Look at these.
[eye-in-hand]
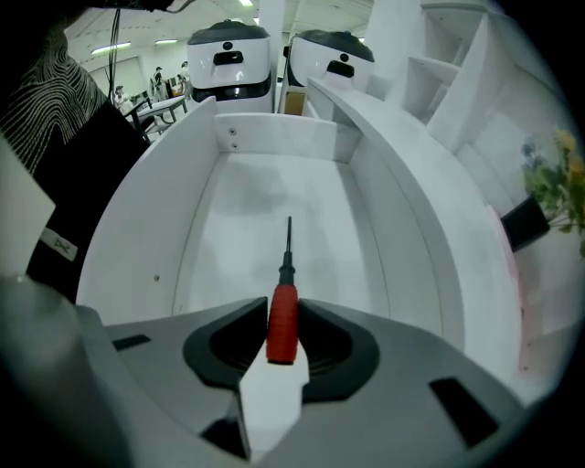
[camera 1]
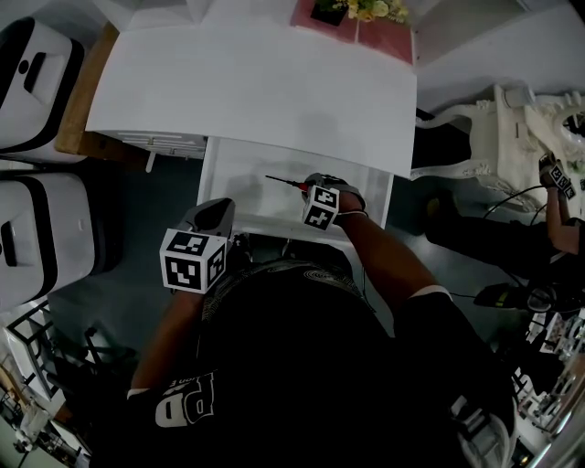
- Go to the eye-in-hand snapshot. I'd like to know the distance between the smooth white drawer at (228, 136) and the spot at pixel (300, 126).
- ~14.1 centimetres
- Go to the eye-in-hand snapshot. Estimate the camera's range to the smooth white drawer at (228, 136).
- ~22.7 centimetres
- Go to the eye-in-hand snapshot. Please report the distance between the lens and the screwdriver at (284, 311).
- ~10.5 centimetres
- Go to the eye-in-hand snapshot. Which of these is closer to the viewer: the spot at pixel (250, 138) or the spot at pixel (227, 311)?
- the spot at pixel (227, 311)
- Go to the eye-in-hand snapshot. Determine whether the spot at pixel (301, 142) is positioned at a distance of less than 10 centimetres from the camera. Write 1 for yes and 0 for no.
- 0
